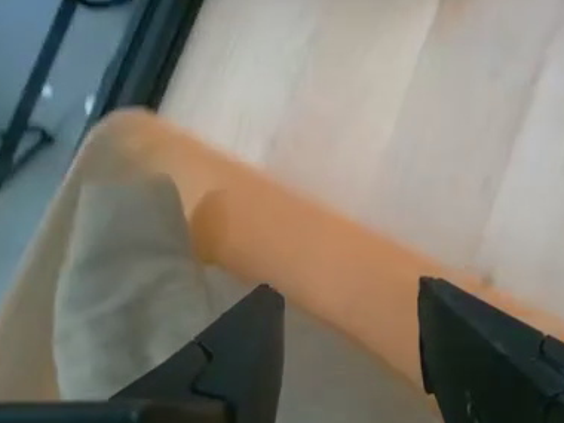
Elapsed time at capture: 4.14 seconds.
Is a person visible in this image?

No, none is visible

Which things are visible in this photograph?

The view contains two black gripper fingers, a soft-looking beige item, an orange-tan edge or band, a pale wood-like surface and dark bars.

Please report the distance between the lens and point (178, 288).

The depth is 6.8 inches.

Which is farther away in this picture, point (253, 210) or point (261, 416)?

I think point (253, 210).

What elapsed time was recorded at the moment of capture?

The recorded elapsed time was 4.14 seconds.

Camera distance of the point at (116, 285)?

Close to 6.6 inches.

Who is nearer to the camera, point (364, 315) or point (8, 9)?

Point (364, 315) is closer to the camera.

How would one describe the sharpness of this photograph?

Noticeably blurry

